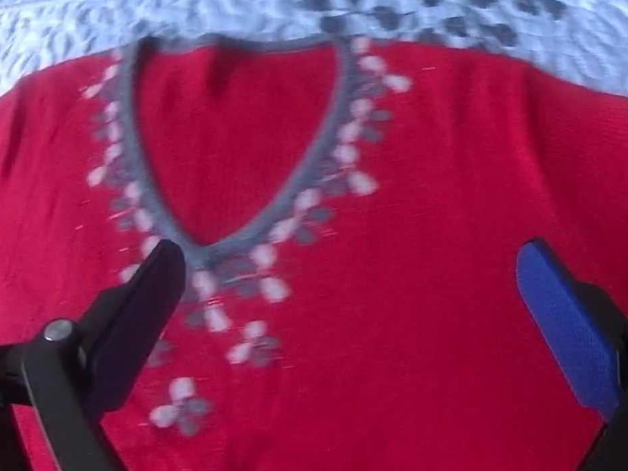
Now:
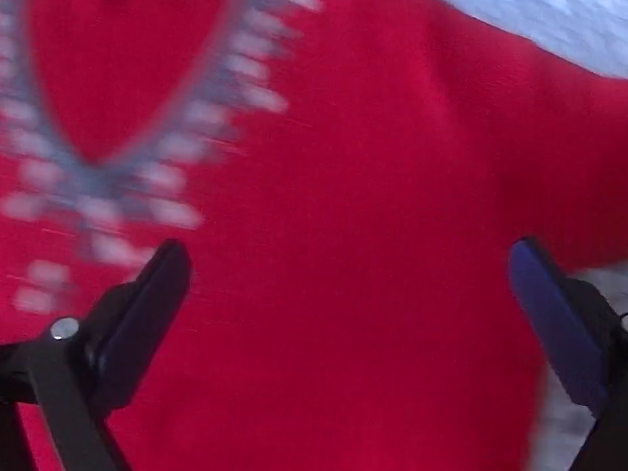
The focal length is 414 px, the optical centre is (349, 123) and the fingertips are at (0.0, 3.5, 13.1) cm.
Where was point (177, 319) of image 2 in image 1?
[263, 380]
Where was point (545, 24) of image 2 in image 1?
out of view
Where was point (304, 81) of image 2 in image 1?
[399, 162]
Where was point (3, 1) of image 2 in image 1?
[114, 92]
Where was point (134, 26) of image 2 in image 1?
[238, 116]
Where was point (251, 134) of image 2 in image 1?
[347, 214]
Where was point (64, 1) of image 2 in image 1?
[172, 92]
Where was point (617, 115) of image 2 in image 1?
out of view
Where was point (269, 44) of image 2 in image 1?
[366, 128]
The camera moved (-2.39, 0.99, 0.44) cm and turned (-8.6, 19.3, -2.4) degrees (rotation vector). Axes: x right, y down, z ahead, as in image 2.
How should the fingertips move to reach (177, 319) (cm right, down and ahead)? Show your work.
Same point in image 1: (263, 380)
Lens distortion: too large to triangulate
Estimated depth ≈ 15.3 cm
Right of the camera ≈ -7.4 cm
Down from the camera ≈ 8.4 cm
From the fingertips = (right, down, depth) − fingertips = (-7.4, 8.4, 15.3) − (0.0, 3.5, 13.1) = (-7.4, 4.9, 2.2) cm
Between the fingers? no
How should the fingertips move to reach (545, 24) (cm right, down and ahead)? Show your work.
Same point in image 1: out of view, so can't triangulate
Estimated depth ≈ 27.7 cm
Right of the camera ≈ 14.6 cm
Down from the camera ≈ -7.4 cm
From the fingertips = (right, down, depth) − fingertips = (14.6, -7.4, 27.7) − (0.0, 3.5, 13.1) = (14.6, -10.9, 14.6) cm
Between the fingers? no
